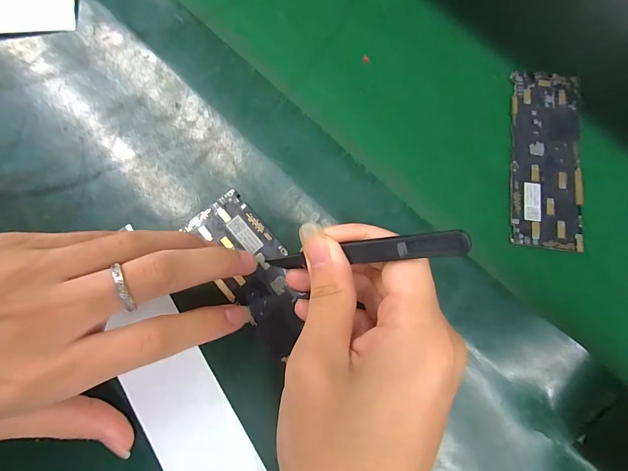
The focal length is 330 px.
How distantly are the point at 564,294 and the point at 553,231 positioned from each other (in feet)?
0.13

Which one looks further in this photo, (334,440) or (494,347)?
(494,347)

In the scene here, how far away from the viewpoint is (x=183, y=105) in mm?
255

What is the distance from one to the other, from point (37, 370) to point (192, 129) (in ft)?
0.63

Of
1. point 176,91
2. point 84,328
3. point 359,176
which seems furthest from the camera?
point 176,91

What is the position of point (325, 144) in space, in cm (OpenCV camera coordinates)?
(0.8, -5.9, 21.5)

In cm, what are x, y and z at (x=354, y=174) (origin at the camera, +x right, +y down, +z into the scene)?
(2.6, -3.9, 21.1)

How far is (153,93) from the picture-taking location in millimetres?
252

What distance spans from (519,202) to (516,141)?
43mm

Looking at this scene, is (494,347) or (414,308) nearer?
(414,308)

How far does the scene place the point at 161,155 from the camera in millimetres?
281

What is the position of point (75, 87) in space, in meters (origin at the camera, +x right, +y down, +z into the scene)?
(-0.184, -0.114, 0.255)

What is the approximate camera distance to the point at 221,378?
190mm

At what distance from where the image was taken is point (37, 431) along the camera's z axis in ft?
0.52

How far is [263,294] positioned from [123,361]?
77mm

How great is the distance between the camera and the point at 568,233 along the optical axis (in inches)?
8.20

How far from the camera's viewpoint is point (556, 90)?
0.749ft

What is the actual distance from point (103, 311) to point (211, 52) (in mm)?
183

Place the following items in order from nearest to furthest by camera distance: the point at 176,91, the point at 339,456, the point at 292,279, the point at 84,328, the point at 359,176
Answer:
the point at 339,456 → the point at 84,328 → the point at 292,279 → the point at 359,176 → the point at 176,91

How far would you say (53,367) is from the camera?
0.430 ft

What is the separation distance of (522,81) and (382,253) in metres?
0.18

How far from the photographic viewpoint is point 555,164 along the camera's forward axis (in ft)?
0.71
